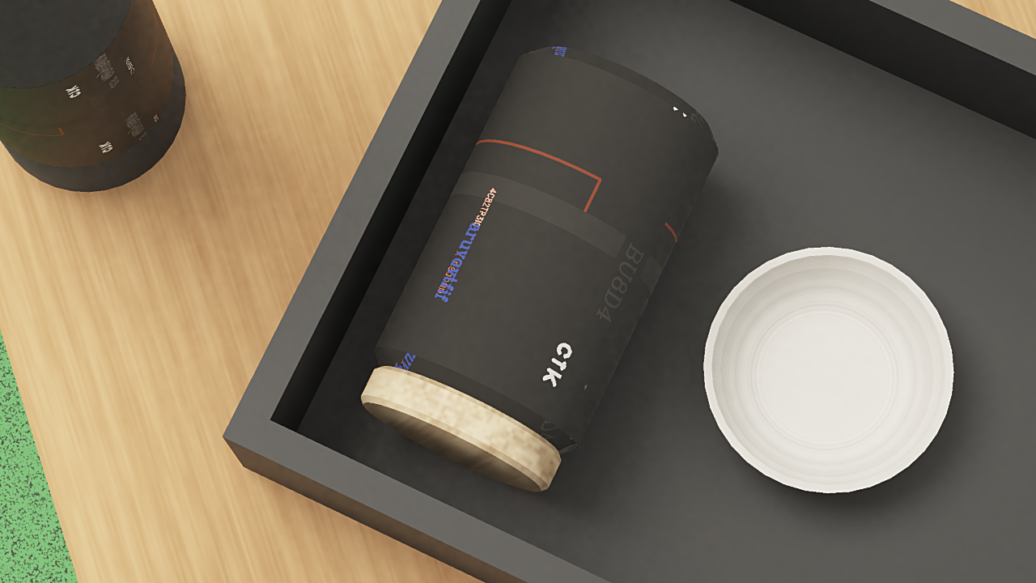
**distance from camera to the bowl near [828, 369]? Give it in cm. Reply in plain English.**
About 113.7 cm from the camera.

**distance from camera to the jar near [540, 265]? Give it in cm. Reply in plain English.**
About 106.5 cm from the camera.

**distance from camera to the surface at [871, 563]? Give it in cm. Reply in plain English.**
About 112.5 cm from the camera.

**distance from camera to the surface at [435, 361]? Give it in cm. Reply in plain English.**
About 106.1 cm from the camera.

